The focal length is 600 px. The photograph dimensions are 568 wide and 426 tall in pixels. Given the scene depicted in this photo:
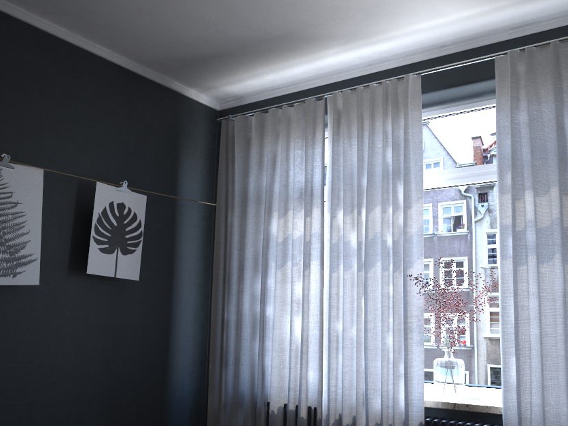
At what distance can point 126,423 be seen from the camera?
3.86m

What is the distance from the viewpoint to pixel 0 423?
3.20 m

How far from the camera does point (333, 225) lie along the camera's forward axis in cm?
381

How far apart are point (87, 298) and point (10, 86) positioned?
1307 millimetres

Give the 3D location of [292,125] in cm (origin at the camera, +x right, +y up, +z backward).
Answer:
(6, 61, -424)

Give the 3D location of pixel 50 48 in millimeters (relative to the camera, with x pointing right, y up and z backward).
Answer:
(-1399, 984, -3684)

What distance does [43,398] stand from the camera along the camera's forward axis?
134 inches

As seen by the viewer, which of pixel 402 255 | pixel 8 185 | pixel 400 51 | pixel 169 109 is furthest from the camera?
pixel 169 109

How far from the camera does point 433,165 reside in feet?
13.0

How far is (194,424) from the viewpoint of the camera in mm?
4349

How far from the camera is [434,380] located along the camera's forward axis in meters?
3.48

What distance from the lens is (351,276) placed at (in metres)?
3.70

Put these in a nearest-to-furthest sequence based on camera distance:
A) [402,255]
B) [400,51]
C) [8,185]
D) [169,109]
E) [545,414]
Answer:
[545,414] < [8,185] < [402,255] < [400,51] < [169,109]

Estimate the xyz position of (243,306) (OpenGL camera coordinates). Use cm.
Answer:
(-28, -65, -422)

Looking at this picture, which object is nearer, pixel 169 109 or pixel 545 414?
pixel 545 414

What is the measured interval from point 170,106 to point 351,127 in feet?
4.59

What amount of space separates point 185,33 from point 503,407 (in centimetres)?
282

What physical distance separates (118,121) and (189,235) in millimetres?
974

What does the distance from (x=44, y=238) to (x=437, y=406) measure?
2.47 m

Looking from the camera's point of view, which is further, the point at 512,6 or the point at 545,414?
the point at 512,6

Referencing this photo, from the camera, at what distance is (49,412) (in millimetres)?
3435

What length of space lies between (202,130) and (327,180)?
1.27m

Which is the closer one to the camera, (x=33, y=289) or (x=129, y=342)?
(x=33, y=289)
